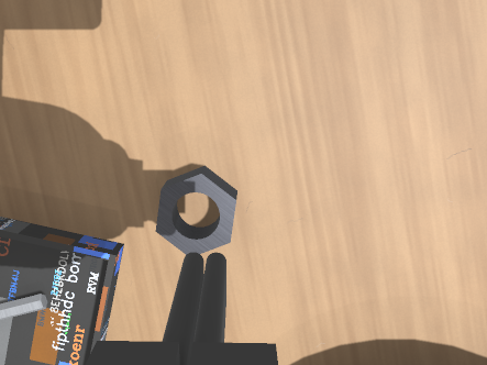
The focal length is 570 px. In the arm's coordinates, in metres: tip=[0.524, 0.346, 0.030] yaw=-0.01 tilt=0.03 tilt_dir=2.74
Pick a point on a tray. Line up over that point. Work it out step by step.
Tray: pixel (11, 277)
Spot straight below the gripper: (220, 208)
Offset right in the image: about -0.096 m
Offset up in the image: about -0.033 m
Image right, in the arm's axes = (cos(yaw), sin(yaw)) = (cos(-0.01), sin(-0.01)) = (1.000, -0.010)
Image up, in the arm's axes = (-sin(yaw), cos(yaw)) = (0.010, 1.000)
Move = offset right * image right + offset up * image up = -0.096 * (1.000, -0.010) + (-0.033) * (0.010, 1.000) = (-0.096, -0.032) m
New position = tip + move = (0.524, 0.346) + (-0.096, -0.032) = (0.428, 0.314) m
Length of the move = sqrt((-0.096)^2 + (-0.032)^2) = 0.101 m
Lined up to begin with (within 0.02 m)? 0.101 >= 0.02, so no
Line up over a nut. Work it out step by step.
Nut: pixel (186, 231)
Spot straight below the gripper: (220, 208)
Offset right in the image: about -0.014 m
Offset up in the image: about -0.008 m
Image right, in the arm's axes = (cos(yaw), sin(yaw)) = (cos(-0.01), sin(-0.01)) = (1.000, -0.010)
Image up, in the arm's axes = (-sin(yaw), cos(yaw)) = (0.010, 1.000)
Move = offset right * image right + offset up * image up = -0.014 * (1.000, -0.010) + (-0.008) * (0.010, 1.000) = (-0.014, -0.008) m
New position = tip + move = (0.524, 0.346) + (-0.014, -0.008) = (0.510, 0.338) m
Length of the move = sqrt((-0.014)^2 + (-0.008)^2) = 0.016 m
Lined up to begin with (within 0.02 m)? 0.016 < 0.02, so yes
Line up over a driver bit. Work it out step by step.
Driver bit: pixel (6, 310)
Spot straight below the gripper: (220, 208)
Offset right in the image: about -0.097 m
Offset up in the image: about -0.046 m
Image right, in the arm's axes = (cos(yaw), sin(yaw)) = (cos(-0.01), sin(-0.01)) = (1.000, -0.010)
Image up, in the arm's axes = (-sin(yaw), cos(yaw)) = (0.010, 1.000)
Move = offset right * image right + offset up * image up = -0.097 * (1.000, -0.010) + (-0.046) * (0.010, 1.000) = (-0.097, -0.045) m
New position = tip + move = (0.524, 0.346) + (-0.097, -0.045) = (0.427, 0.301) m
Length of the move = sqrt((-0.097)^2 + (-0.045)^2) = 0.107 m
Lined up to begin with (within 0.02 m)? 0.107 >= 0.02, so no
